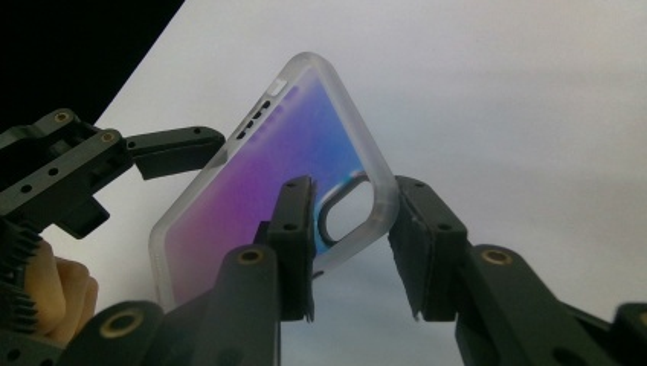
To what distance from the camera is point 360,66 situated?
260mm

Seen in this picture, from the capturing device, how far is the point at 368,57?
260mm

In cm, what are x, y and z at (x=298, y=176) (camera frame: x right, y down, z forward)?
(-0.8, -0.2, 11.2)

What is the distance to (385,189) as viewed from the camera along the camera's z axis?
8.9cm

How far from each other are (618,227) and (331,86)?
0.140 meters

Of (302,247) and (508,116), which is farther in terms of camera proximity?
(508,116)

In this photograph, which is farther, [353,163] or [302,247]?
[353,163]

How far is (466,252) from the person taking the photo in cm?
7.2

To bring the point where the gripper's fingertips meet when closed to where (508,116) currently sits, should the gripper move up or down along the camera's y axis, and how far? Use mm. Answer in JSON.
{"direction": "up", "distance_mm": 44}

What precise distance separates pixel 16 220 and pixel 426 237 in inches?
5.67

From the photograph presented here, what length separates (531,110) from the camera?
18.3 centimetres

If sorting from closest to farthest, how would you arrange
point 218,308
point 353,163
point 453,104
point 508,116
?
point 218,308 → point 353,163 → point 508,116 → point 453,104

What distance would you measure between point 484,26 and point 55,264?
0.923ft

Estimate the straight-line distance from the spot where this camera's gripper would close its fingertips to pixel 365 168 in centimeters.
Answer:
2.3

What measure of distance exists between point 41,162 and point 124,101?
0.356m

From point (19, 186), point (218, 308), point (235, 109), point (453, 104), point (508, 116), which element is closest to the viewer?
point (218, 308)

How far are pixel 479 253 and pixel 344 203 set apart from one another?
14.3 cm

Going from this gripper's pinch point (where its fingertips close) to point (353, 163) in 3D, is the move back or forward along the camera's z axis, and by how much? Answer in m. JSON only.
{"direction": "back", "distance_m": 0.018}

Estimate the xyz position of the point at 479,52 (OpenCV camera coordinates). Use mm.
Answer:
(102, -85, 215)

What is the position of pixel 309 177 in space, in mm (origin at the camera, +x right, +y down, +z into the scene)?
(-4, -1, 103)

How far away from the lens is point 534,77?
19.0 centimetres

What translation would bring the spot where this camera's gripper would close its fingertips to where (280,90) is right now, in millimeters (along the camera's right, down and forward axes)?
(-25, -41, 12)

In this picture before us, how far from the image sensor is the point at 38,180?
126 mm

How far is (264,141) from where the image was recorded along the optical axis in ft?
0.428

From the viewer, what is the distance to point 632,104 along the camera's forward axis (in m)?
0.161

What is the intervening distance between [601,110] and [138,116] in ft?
1.432

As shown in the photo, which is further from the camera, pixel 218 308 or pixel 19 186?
pixel 19 186
